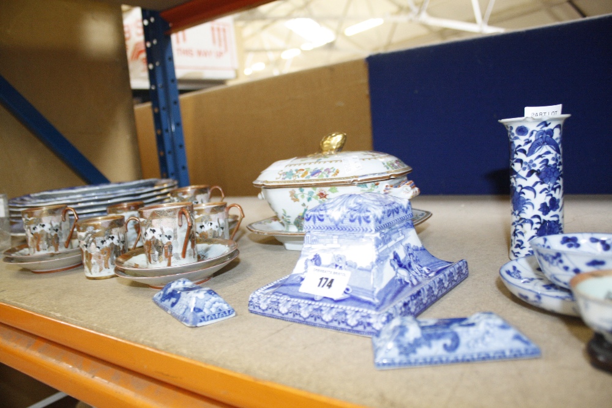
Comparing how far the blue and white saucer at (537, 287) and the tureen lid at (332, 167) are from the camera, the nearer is the blue and white saucer.
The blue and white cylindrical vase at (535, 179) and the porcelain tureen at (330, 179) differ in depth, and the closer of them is the blue and white cylindrical vase.
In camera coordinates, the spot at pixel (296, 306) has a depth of 0.53 m.
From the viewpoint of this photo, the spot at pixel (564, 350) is 0.45 m away.
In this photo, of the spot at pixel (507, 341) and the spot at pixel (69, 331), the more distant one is the spot at pixel (69, 331).
